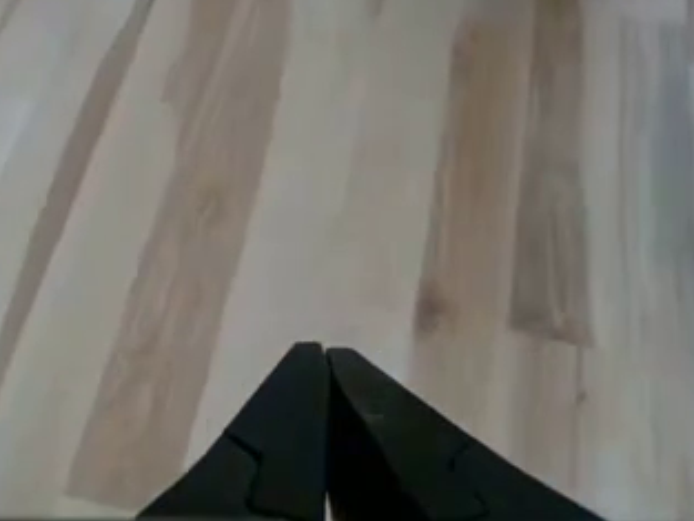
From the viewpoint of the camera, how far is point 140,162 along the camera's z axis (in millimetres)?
371

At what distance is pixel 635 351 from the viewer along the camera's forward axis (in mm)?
348

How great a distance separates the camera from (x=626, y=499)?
316 mm

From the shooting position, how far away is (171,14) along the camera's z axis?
420mm

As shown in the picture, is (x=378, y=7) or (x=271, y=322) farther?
(x=378, y=7)

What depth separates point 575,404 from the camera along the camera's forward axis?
333 millimetres

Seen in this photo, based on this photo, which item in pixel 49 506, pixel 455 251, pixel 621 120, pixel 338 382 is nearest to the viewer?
pixel 338 382

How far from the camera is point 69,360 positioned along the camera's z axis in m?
0.319

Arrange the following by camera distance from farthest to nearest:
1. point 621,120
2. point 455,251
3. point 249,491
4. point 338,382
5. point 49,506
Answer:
point 621,120
point 455,251
point 49,506
point 338,382
point 249,491

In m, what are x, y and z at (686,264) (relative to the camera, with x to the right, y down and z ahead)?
(0.164, 0.002, 0.371)

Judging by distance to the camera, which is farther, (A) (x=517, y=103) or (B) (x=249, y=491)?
(A) (x=517, y=103)

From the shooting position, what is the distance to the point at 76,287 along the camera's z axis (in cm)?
33.6

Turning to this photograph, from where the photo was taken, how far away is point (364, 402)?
0.084 metres

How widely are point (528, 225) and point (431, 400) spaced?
0.106m

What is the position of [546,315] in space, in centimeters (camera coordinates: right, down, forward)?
(9.3, 2.6, 35.2)

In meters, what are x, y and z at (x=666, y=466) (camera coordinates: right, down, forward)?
(0.135, 0.088, 0.324)

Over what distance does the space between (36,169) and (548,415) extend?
28.0 cm

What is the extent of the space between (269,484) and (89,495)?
0.865 ft

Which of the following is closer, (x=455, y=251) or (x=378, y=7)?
(x=455, y=251)

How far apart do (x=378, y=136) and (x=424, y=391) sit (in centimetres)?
14.1

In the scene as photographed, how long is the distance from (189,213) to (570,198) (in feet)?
0.639

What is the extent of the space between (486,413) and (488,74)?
0.639 ft

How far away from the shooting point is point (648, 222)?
1.247 ft
